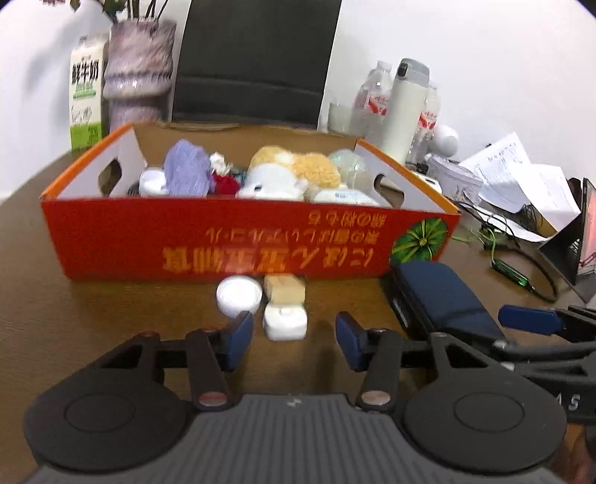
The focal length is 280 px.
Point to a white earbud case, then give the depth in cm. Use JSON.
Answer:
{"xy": [285, 322], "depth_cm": 16.5}

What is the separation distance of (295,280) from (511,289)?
27.6 centimetres

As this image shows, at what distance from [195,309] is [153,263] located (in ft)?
0.139

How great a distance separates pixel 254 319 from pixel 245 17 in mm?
452

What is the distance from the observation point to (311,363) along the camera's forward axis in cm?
15.7

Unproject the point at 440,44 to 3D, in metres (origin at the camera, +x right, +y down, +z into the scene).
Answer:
(0.341, -0.485, 0.455)

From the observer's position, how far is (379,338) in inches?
3.94

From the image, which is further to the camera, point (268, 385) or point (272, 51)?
point (272, 51)

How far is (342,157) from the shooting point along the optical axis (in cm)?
32.7

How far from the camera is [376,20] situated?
1.394 feet

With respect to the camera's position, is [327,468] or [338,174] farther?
[338,174]

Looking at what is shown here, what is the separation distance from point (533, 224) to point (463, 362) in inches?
24.92

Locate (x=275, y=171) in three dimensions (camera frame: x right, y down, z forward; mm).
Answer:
(-20, -75, 259)

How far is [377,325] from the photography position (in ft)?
0.622

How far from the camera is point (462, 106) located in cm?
55.3

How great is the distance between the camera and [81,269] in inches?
6.22

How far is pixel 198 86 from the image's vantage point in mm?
384

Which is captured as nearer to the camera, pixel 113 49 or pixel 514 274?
pixel 514 274
